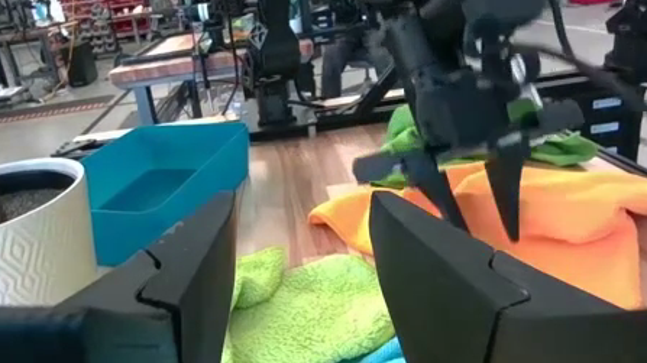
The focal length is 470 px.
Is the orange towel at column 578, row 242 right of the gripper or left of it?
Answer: right
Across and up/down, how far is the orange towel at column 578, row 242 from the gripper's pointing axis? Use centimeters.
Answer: right 22.6 and down 14.4
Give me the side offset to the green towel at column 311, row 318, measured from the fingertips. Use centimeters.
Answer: right 2.0
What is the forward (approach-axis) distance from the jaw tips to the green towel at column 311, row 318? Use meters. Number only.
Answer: 0.173
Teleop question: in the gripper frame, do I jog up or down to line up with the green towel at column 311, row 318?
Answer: down
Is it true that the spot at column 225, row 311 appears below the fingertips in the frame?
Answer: yes
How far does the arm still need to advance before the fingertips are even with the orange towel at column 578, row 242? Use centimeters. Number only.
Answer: 21.0
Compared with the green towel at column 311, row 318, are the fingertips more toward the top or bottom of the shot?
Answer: top
